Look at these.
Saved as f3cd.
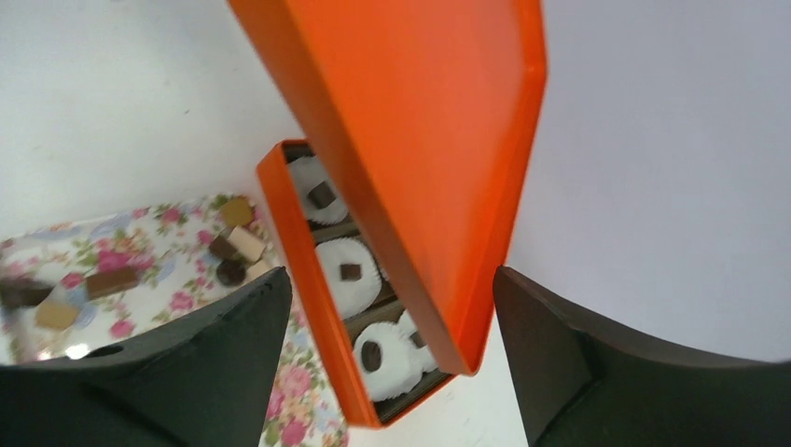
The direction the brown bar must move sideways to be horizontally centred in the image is right.
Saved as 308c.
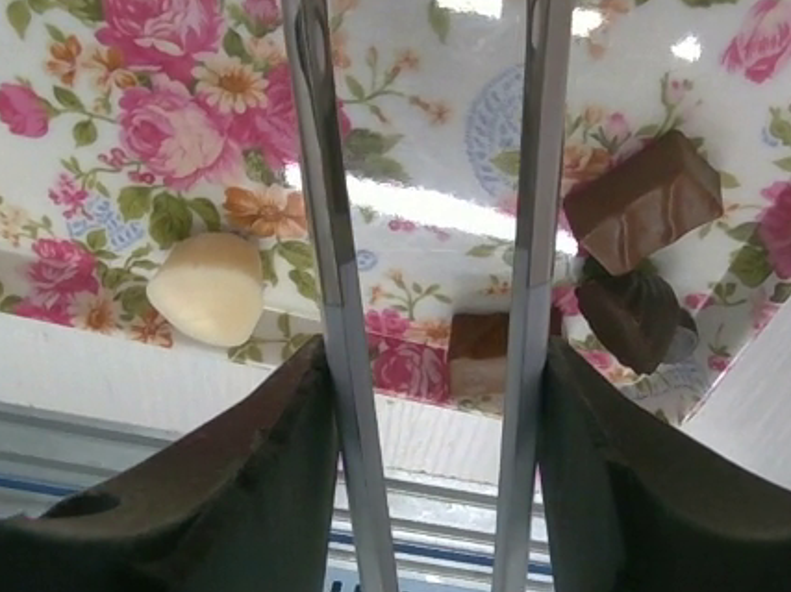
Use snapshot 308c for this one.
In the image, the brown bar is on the right.
